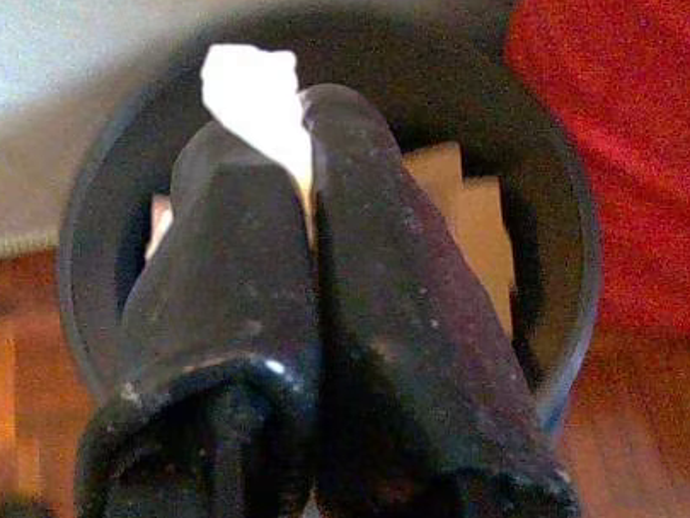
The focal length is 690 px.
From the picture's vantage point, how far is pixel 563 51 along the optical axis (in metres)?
0.338

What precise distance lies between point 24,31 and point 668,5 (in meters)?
0.332

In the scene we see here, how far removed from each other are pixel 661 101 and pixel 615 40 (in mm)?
38

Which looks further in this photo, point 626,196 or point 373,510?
point 626,196

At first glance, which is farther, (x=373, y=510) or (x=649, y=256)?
(x=649, y=256)

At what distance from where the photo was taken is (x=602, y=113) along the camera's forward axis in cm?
34.8

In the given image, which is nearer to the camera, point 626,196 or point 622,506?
point 626,196

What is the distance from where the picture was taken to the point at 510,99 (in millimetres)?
392

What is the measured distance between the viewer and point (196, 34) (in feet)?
1.367

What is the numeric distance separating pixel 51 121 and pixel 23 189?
11.8 centimetres

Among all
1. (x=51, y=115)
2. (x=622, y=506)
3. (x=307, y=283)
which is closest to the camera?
(x=307, y=283)

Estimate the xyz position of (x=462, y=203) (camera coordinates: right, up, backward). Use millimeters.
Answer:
(73, 35, -438)

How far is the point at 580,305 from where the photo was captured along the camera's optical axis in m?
0.375

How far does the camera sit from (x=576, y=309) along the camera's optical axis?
37.6 centimetres

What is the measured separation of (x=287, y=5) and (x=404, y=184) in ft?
1.216

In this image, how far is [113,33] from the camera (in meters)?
0.398

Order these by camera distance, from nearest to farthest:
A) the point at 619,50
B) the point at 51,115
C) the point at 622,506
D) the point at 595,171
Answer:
the point at 619,50 → the point at 595,171 → the point at 51,115 → the point at 622,506

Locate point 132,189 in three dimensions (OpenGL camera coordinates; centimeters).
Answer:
(-14.3, 4.6, -44.8)

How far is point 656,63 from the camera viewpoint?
304 mm

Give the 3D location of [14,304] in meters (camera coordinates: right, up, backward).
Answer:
(-0.340, -0.047, -0.677)

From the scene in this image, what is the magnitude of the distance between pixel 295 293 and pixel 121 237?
416 millimetres

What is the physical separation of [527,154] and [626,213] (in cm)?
6.9

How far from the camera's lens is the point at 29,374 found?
661 millimetres
